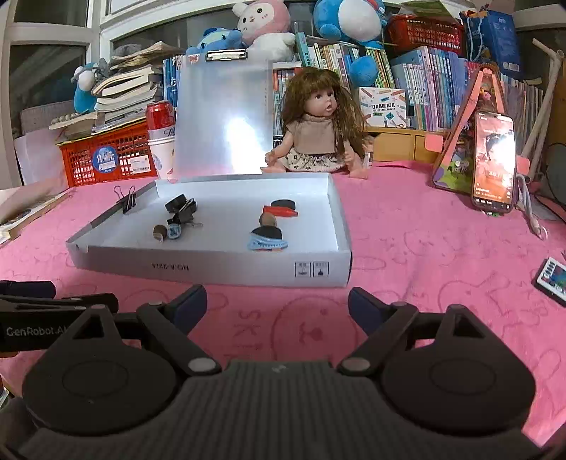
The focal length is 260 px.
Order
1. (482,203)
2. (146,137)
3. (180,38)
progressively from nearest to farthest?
(482,203)
(146,137)
(180,38)

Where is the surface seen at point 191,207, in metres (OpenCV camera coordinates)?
(-0.122, -0.025, 0.352)

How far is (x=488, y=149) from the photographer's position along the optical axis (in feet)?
1.047

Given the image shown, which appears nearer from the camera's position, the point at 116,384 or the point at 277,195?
the point at 116,384

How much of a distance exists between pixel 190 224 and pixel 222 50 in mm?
459

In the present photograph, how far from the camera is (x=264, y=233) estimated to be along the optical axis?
281mm

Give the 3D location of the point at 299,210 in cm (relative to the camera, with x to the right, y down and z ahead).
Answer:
(2.6, -2.0, 35.2)

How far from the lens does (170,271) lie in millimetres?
220

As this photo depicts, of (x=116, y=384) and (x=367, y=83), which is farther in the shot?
(x=367, y=83)

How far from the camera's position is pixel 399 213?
34.4cm

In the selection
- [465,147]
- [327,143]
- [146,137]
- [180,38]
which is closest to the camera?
[465,147]

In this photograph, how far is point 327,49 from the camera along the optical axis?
0.557 metres

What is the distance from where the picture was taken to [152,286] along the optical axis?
21.9 cm

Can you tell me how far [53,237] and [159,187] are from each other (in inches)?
8.64

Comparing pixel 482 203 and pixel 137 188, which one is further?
pixel 137 188

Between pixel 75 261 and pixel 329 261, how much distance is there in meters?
0.276

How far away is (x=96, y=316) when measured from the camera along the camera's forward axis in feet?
0.234

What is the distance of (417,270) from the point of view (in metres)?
0.225

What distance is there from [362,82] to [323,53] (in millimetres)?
134

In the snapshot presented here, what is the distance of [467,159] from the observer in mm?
385

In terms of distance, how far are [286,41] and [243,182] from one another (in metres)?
0.442

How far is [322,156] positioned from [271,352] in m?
0.451

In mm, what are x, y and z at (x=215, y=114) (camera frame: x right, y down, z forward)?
(-147, -255, 555)
